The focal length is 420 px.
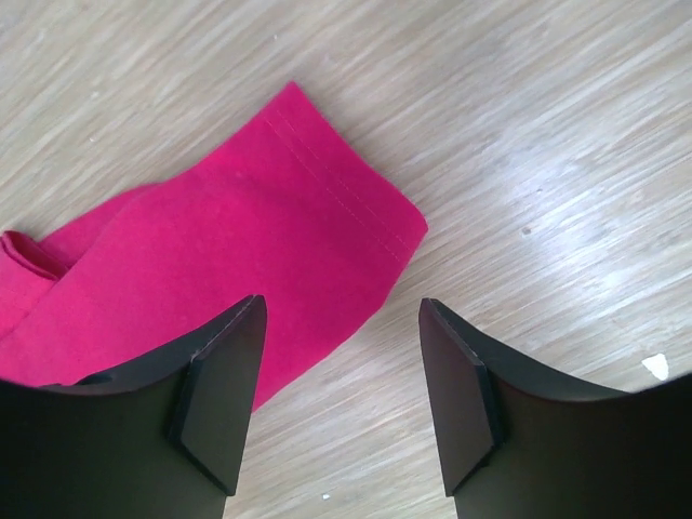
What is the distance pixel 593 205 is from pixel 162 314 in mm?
206

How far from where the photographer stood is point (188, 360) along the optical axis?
0.09m

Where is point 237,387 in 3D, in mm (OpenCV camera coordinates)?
(-30, 35, 114)

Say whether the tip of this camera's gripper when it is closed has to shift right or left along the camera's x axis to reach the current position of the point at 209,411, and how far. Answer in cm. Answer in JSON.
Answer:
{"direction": "left", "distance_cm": 2.7}

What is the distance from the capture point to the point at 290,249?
19.1cm

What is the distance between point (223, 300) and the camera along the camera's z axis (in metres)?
0.20

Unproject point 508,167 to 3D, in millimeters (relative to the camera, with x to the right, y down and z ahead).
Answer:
(74, -42, 193)

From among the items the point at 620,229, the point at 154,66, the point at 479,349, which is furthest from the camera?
the point at 154,66

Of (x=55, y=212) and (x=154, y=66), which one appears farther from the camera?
(x=55, y=212)

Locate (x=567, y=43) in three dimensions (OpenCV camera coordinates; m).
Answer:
(0.094, -0.092, 0.180)

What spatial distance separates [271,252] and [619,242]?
15.8cm

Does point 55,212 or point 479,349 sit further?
point 55,212

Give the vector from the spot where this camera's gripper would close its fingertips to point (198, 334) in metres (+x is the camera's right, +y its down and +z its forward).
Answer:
(-0.034, 0.001, -0.045)

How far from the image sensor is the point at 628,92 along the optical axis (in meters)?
0.18

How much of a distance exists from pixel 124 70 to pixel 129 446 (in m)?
0.22

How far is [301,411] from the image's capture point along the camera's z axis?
0.778ft

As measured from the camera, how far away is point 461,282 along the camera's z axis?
0.21 meters

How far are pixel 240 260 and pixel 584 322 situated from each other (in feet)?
0.54

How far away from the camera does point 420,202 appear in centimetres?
20.3

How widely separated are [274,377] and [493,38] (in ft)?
0.60

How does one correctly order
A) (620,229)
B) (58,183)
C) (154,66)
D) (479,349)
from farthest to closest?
(58,183), (154,66), (620,229), (479,349)

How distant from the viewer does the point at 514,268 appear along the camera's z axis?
202 mm

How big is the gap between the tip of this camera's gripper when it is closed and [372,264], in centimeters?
4.3

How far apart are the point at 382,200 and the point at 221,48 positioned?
0.11m

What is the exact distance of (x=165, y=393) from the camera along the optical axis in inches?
2.78

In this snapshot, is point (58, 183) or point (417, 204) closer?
point (417, 204)

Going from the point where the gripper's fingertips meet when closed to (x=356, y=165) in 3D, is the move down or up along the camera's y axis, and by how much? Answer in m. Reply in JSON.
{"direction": "up", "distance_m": 0.060}
